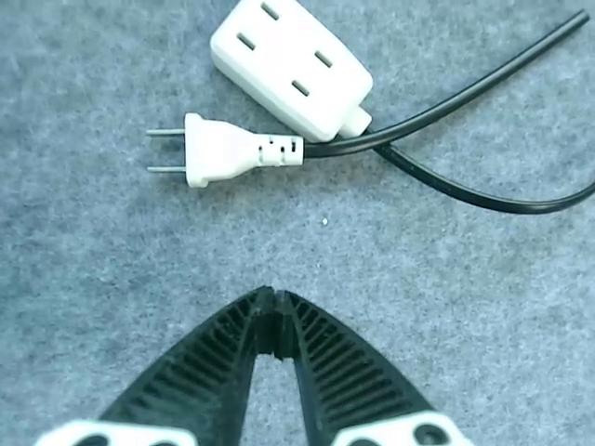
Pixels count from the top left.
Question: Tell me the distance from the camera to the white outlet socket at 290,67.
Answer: 13.4 centimeters

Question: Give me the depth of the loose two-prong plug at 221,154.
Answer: 13.8 centimeters

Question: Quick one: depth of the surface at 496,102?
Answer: 16.6 centimeters

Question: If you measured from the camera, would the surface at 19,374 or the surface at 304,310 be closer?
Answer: the surface at 304,310

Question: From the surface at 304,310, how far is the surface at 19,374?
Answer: 10.6 centimeters

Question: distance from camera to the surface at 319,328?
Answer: 11.2 centimeters

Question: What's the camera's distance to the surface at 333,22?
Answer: 15.7 centimeters

